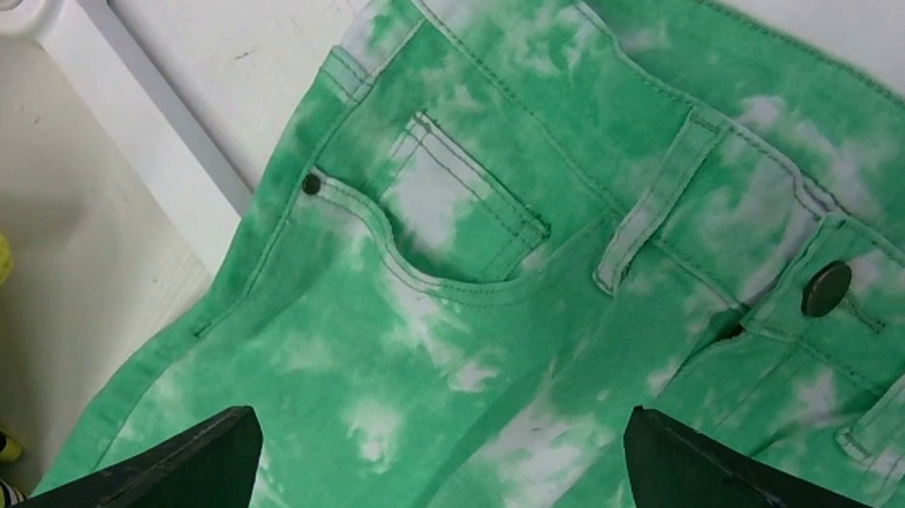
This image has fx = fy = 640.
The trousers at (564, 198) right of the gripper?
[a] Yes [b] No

[a]

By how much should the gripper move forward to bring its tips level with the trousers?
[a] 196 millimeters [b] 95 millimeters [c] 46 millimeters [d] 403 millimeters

[b]

